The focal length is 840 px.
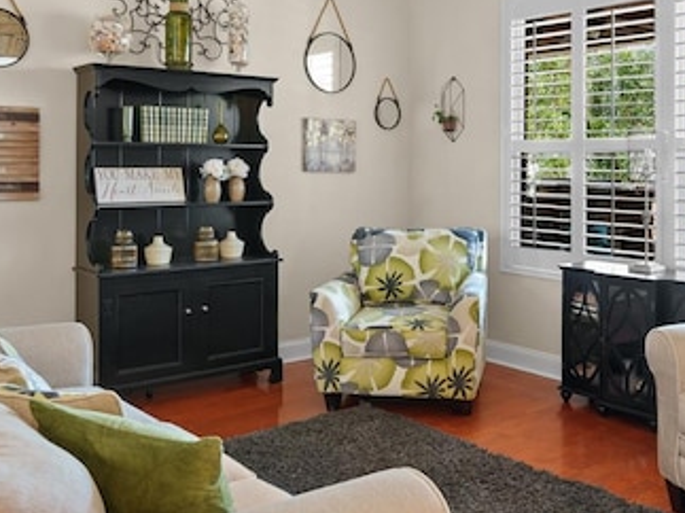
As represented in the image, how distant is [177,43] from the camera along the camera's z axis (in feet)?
14.7

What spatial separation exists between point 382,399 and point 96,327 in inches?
58.7

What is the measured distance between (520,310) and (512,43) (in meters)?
1.62

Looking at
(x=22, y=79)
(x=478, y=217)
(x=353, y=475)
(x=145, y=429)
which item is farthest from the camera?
(x=478, y=217)

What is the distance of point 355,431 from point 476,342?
0.73 m

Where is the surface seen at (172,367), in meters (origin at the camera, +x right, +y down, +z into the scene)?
(-0.87, 0.57, 4.52)

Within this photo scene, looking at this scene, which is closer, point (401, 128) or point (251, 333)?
point (251, 333)

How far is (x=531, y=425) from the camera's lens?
4010 millimetres

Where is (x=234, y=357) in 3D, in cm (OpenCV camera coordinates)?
(-58, 54, 473)

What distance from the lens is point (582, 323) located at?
4.23m

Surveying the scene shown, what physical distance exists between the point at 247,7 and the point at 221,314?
5.96 feet

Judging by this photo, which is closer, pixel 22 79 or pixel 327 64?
pixel 22 79

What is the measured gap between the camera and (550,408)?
427 cm

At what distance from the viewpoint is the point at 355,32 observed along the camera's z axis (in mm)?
5450

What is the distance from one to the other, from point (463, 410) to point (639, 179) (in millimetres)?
1508

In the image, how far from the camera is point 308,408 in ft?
14.3

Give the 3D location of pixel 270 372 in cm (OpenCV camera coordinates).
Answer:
(-40, 65, 490)

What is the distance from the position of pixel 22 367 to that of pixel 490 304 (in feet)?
11.7

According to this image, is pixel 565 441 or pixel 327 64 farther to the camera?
pixel 327 64

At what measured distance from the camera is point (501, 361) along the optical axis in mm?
5190

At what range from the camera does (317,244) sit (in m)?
5.42

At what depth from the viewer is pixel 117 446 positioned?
1519 mm

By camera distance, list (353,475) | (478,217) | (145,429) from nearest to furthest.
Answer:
1. (145,429)
2. (353,475)
3. (478,217)
